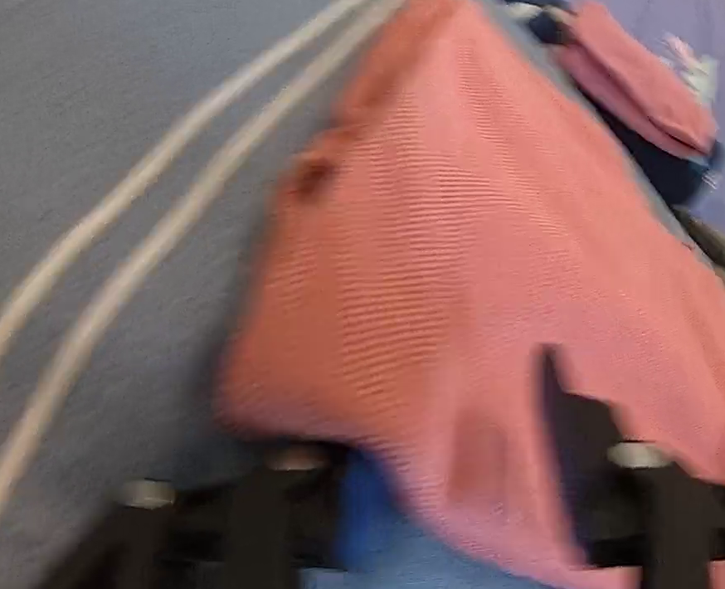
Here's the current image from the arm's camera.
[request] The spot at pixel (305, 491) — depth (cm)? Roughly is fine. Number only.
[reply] 8
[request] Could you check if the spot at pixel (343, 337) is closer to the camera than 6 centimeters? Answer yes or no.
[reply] No.
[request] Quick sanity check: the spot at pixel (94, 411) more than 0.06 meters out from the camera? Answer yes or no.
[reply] Yes.
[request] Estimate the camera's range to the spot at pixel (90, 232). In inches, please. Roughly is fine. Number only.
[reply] 4
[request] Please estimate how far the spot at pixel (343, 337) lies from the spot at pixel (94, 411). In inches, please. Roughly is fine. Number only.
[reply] 2
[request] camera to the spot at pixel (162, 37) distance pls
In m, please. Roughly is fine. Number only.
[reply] 0.13
